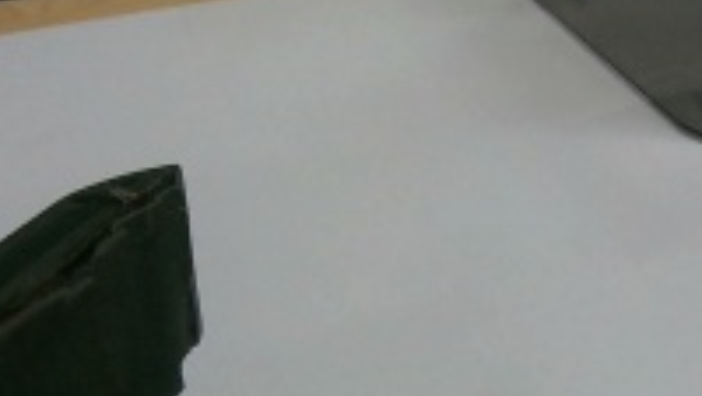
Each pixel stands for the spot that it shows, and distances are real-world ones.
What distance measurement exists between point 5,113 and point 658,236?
10.55 inches

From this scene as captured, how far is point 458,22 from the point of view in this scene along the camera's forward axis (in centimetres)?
36.9

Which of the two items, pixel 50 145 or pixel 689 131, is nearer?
pixel 689 131

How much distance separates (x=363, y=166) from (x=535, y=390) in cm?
11.6

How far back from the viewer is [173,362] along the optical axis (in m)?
0.084

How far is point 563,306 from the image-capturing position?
0.222 metres

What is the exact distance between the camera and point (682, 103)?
10.82 inches

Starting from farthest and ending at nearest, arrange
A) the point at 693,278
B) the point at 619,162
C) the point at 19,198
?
1. the point at 19,198
2. the point at 619,162
3. the point at 693,278

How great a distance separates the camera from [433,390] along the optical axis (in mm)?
207

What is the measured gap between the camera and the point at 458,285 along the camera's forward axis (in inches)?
9.23

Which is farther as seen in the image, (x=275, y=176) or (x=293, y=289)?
(x=275, y=176)

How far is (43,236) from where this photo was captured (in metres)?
0.074

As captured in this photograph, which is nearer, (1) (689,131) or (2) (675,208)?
(2) (675,208)

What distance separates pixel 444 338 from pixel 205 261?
84mm

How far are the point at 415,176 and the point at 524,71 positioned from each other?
85 millimetres

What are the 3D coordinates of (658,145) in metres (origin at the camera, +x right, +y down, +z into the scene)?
(0.117, -0.020, 0.275)

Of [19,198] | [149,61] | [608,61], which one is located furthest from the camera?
[149,61]

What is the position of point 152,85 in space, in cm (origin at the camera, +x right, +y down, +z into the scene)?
(-8.3, -4.9, 35.0)

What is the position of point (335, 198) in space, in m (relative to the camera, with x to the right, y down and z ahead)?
(-0.004, 0.000, 0.275)

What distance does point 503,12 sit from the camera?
0.373m

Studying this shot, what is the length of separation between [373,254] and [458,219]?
31mm

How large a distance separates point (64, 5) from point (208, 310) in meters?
0.302

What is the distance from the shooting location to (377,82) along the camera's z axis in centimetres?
33.2
